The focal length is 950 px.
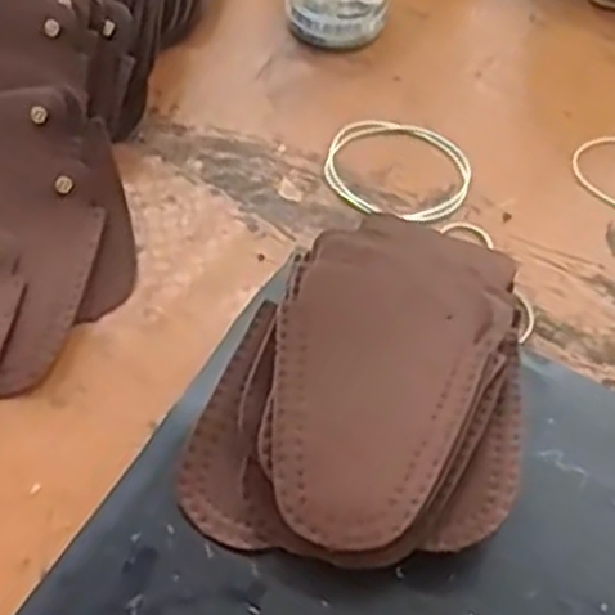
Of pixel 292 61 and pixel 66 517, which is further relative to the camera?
pixel 292 61

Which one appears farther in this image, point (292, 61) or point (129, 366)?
point (292, 61)

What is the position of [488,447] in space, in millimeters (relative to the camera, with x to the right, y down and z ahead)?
(75, 58, 393)

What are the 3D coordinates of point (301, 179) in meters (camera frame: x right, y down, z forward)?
(-0.003, -0.071, 0.530)

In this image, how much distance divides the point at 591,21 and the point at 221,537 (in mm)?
421

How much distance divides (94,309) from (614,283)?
0.881 ft

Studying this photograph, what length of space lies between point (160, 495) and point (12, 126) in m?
0.219

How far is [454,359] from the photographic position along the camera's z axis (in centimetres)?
40.8

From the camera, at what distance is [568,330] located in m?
0.480

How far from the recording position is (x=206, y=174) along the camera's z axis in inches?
20.86

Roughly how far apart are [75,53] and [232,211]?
118 millimetres

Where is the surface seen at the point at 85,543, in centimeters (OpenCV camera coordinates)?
(-9.1, 9.7, 39.4)

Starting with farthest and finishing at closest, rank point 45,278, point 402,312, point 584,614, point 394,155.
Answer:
1. point 394,155
2. point 45,278
3. point 402,312
4. point 584,614

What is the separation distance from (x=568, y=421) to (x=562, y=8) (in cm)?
32.2

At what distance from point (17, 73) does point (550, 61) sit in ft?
1.043

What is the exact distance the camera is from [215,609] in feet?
1.239

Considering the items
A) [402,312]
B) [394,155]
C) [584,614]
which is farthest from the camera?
[394,155]

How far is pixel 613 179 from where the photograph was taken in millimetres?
537

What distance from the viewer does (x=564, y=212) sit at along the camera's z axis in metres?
0.523

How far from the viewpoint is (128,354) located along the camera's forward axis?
46.4cm

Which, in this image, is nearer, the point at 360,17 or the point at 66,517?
the point at 66,517

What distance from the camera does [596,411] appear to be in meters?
0.428

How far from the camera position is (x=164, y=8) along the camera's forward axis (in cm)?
54.6
